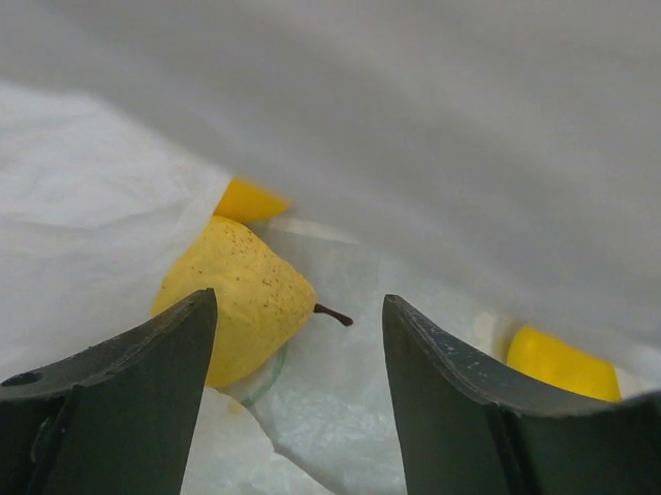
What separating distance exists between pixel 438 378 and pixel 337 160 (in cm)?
18.3

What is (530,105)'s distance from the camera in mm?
262

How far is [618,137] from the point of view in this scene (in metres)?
0.271

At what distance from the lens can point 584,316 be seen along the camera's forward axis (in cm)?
25.3

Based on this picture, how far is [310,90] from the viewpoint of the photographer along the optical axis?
24.4cm

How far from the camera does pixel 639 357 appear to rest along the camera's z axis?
0.821 feet

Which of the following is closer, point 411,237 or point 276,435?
point 276,435

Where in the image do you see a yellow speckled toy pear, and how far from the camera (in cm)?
(235, 293), 17.2 cm

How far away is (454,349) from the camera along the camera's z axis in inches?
3.81

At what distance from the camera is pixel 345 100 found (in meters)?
0.246

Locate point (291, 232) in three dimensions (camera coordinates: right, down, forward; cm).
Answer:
(-2.1, -0.8, 24.2)

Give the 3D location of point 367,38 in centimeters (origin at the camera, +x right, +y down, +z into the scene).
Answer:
(2.0, -11.5, 24.6)

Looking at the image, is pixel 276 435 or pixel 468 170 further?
pixel 468 170

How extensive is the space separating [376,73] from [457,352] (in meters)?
0.192

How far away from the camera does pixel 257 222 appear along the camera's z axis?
0.238 m

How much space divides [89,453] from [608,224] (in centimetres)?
28.0
